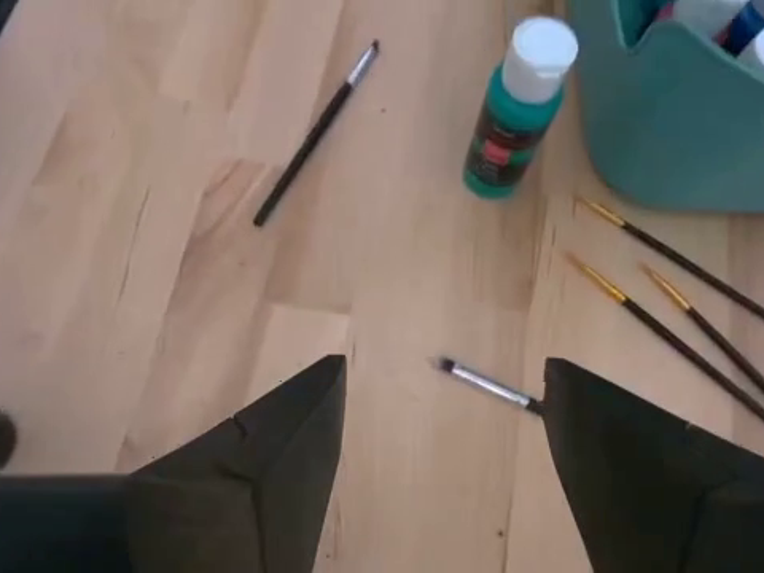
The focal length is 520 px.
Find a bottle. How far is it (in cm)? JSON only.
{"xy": [527, 78], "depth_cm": 20.8}
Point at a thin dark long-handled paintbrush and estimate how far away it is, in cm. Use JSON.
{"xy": [661, 331], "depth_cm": 27.3}
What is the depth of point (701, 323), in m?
0.276
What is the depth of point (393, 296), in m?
0.272
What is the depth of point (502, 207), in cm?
29.3
